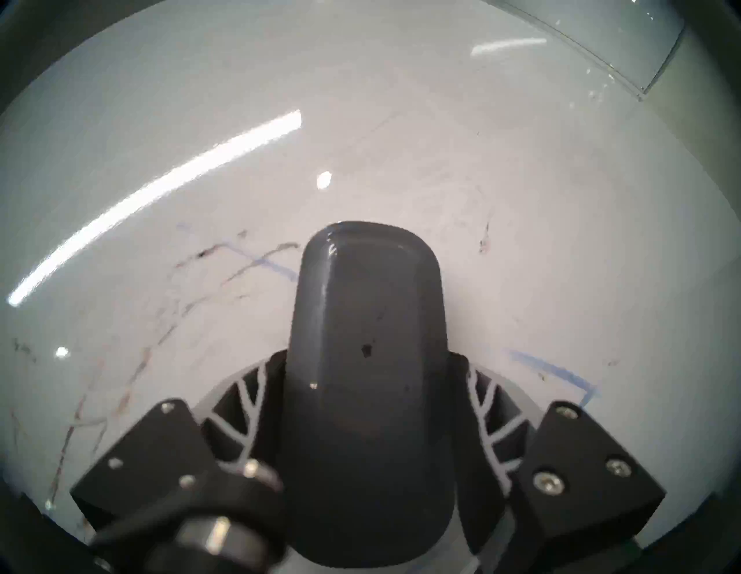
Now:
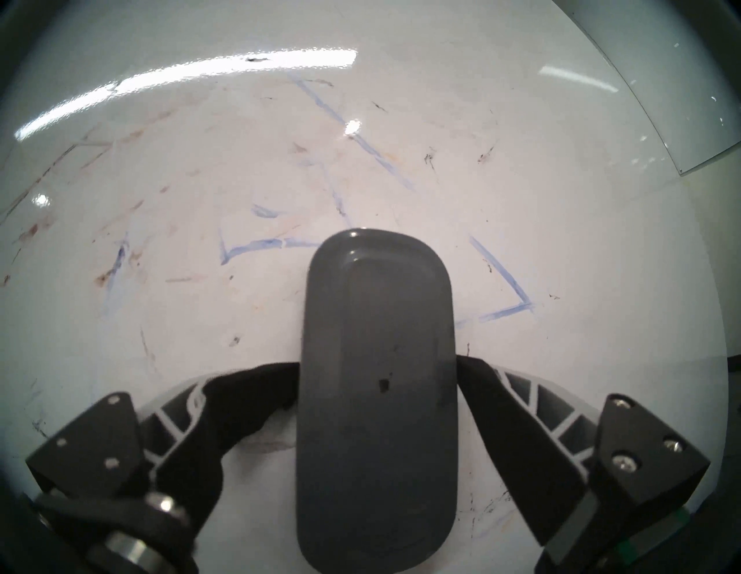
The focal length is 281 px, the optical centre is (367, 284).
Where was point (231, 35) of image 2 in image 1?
[168, 227]
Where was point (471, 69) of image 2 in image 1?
[428, 139]
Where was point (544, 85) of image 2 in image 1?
[505, 109]
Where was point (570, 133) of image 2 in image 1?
[553, 152]
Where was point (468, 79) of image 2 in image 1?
[430, 155]
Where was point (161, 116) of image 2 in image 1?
[137, 368]
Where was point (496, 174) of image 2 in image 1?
[504, 257]
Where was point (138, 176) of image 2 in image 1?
hidden
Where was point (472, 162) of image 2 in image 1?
[474, 256]
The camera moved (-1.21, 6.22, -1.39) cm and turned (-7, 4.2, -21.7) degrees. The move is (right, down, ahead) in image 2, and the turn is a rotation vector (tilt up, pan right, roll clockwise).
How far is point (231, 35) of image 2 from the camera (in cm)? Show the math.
Match in image 1: (168, 227)
Lens distortion: too large to triangulate
Depth ≈ 13.5 cm
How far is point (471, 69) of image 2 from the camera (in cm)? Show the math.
Match in image 1: (428, 139)
Lens distortion: too large to triangulate
Depth ≈ 19.2 cm
